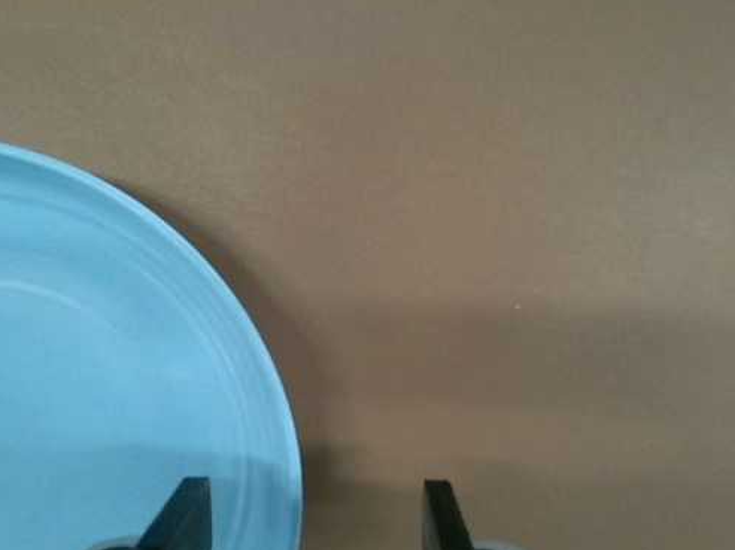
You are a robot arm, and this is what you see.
sensor-to-surface at [190, 176] distance - 17.6 centimetres
camera-to-surface at [400, 400] distance - 18.2 centimetres
camera range to the surface at [392, 358] - 18.2 centimetres
viewer distance to the surface at [695, 304] - 18.6 centimetres
the surface at [164, 69] camera distance - 17.4 centimetres
